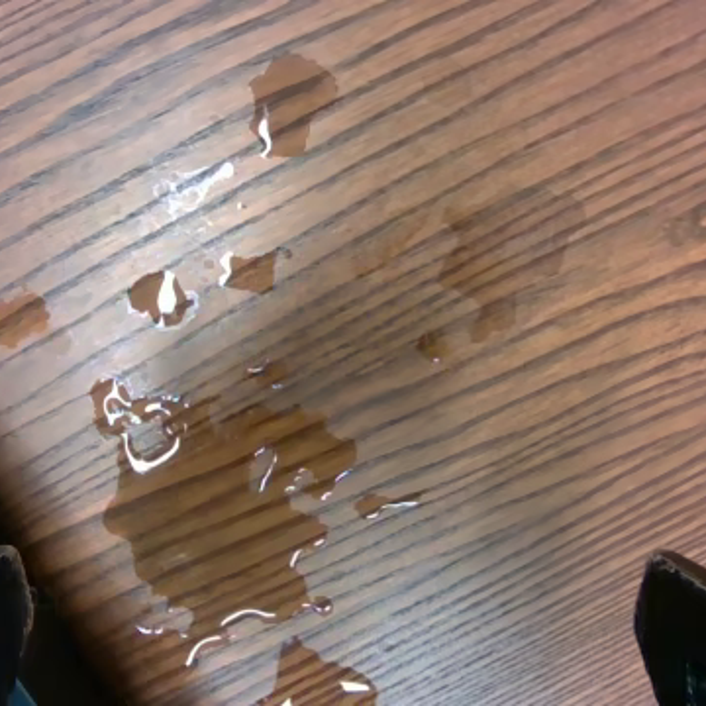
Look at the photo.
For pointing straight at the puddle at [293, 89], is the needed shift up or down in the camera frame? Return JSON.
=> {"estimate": "up"}
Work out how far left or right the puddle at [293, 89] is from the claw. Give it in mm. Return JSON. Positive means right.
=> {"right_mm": -12}
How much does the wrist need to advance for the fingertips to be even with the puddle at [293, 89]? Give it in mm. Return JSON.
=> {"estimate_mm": 131}
